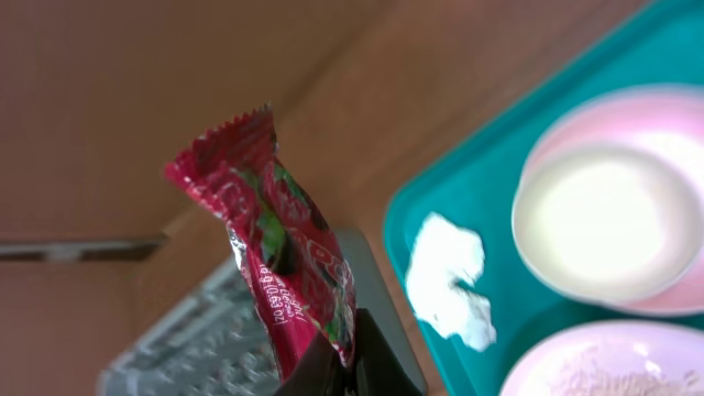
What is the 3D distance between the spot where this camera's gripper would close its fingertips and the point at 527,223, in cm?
14.4

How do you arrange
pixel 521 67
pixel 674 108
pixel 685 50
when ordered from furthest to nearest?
1. pixel 521 67
2. pixel 685 50
3. pixel 674 108

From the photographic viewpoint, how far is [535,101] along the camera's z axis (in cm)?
27.4

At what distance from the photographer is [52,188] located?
1.525 ft

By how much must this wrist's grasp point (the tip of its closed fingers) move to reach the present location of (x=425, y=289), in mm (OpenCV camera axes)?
(66, 46, 214)

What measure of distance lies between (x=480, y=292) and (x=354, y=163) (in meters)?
0.188

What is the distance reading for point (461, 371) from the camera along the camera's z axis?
292 millimetres

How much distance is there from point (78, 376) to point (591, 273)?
794 mm

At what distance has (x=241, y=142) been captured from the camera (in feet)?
0.252

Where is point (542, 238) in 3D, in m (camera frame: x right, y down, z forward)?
(0.108, 0.023, 0.197)

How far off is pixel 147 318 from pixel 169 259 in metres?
0.145

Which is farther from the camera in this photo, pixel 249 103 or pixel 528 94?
pixel 249 103

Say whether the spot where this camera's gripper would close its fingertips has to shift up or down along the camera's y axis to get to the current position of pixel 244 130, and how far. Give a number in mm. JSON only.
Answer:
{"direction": "up", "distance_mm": 49}

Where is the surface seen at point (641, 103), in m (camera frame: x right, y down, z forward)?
(0.161, -0.051, 0.194)

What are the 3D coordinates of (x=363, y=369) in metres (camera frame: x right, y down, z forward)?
(0.003, 0.030, 0.063)

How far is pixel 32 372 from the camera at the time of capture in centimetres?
58.3

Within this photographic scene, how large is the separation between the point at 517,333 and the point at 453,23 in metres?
0.279

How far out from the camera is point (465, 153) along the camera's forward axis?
0.991ft

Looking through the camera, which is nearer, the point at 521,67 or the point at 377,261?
the point at 521,67

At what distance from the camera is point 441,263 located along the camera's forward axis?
0.303m

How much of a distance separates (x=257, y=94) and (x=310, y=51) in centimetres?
8.7

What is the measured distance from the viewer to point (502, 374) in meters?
0.273

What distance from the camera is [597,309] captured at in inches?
9.40

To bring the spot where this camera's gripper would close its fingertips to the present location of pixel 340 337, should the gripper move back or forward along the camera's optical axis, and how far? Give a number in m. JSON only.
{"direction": "back", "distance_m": 0.022}

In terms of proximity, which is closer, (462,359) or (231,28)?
(462,359)

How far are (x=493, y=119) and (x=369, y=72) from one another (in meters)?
0.169

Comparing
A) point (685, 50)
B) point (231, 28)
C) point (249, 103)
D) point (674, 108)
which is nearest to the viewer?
point (674, 108)
